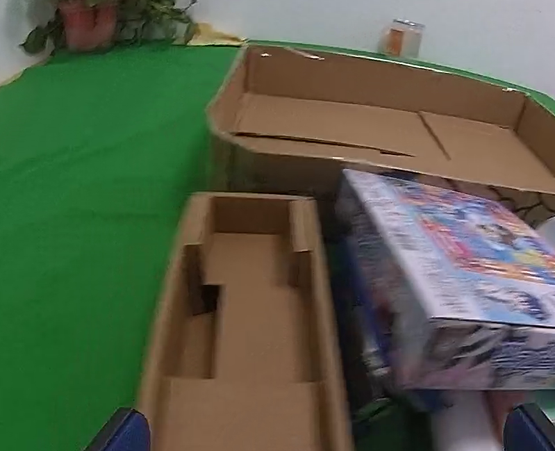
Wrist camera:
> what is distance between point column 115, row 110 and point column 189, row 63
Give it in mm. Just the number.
348
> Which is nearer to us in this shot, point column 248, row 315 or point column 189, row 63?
point column 248, row 315
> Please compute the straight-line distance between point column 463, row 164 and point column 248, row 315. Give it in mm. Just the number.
428
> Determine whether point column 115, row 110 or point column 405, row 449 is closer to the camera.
point column 405, row 449
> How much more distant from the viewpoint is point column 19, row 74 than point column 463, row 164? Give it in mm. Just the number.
289
